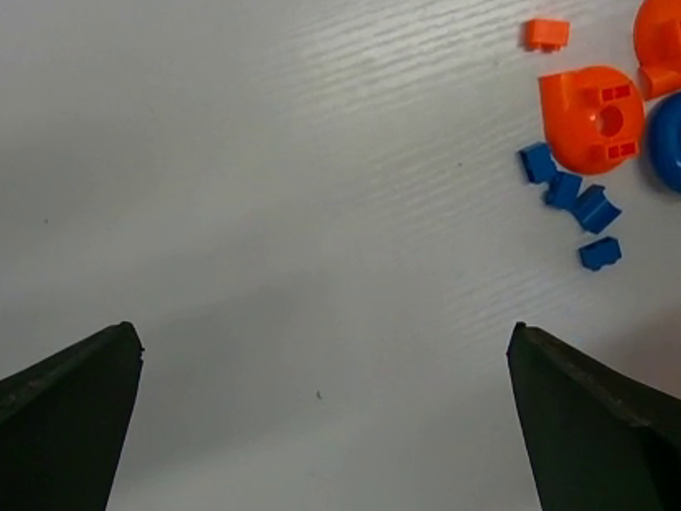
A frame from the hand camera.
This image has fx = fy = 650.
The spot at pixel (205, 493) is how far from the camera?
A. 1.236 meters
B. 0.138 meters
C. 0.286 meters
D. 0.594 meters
C.
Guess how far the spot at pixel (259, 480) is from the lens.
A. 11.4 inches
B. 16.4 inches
A.
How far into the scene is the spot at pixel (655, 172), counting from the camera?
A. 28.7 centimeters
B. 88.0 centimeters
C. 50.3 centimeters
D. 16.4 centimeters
A.
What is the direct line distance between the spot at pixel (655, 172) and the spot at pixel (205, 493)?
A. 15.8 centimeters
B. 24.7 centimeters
B.
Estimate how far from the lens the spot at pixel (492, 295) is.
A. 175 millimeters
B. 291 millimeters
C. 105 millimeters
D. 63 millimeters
B.
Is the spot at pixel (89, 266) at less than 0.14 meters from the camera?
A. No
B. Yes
A.
